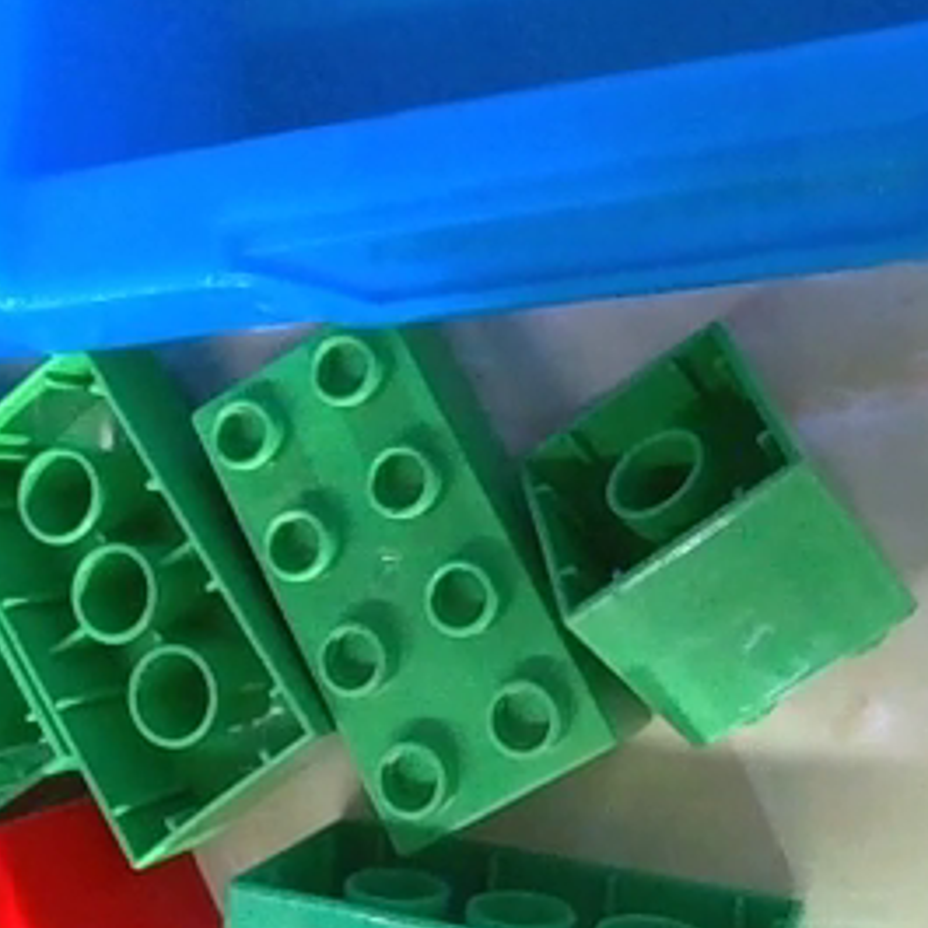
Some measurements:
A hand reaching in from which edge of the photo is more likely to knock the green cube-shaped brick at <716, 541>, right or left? right
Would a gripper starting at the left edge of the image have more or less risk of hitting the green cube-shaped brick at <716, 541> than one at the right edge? less
